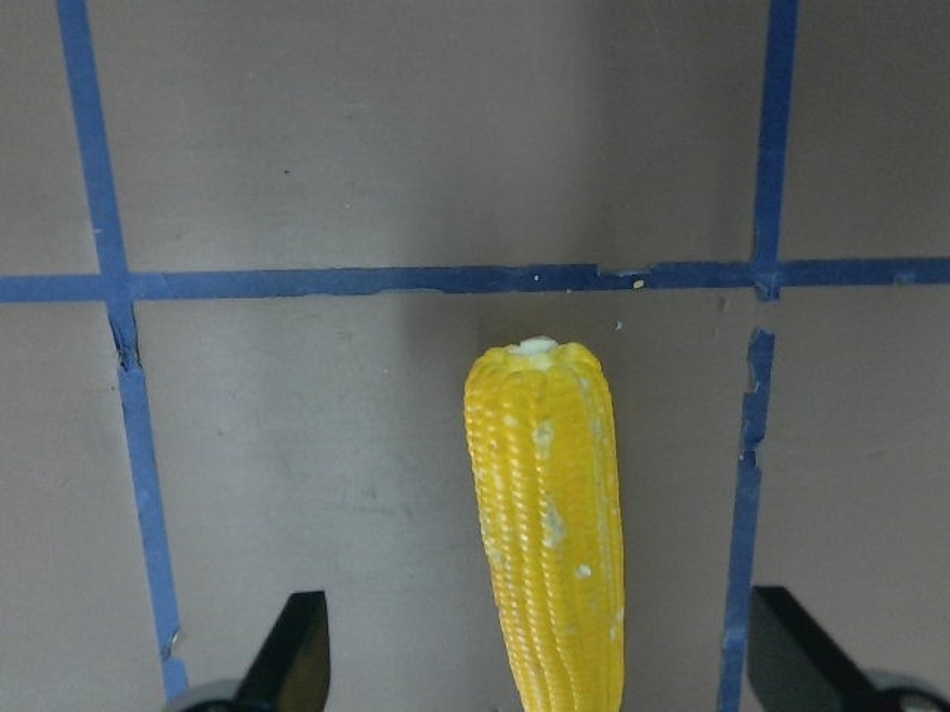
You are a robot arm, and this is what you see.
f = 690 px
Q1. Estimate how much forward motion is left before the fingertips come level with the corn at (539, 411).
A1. The corn is 0.065 meters ahead.

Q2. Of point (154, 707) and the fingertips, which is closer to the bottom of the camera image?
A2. Point (154, 707) is nearer the bottom of the camera image than the fingertips.

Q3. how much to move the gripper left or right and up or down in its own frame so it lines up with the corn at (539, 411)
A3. It's 0.007 meters right and 0.033 meters up in the gripper's frame.

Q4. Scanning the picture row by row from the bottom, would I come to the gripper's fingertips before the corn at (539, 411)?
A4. Yes.

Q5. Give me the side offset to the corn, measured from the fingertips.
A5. 0.007 meters right, approximately.

